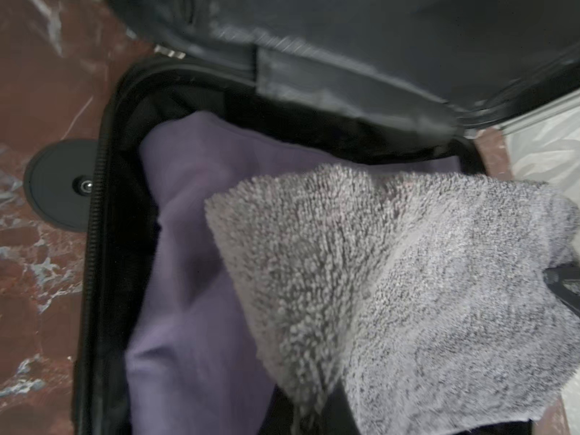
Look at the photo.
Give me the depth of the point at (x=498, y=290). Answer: 17.5 cm
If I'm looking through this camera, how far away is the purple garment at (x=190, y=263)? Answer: 13.6 cm
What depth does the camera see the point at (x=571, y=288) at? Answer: 19.0 cm
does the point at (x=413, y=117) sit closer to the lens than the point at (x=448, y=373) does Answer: No
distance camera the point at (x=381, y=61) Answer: 19.2 cm
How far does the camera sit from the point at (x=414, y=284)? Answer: 14.8 cm
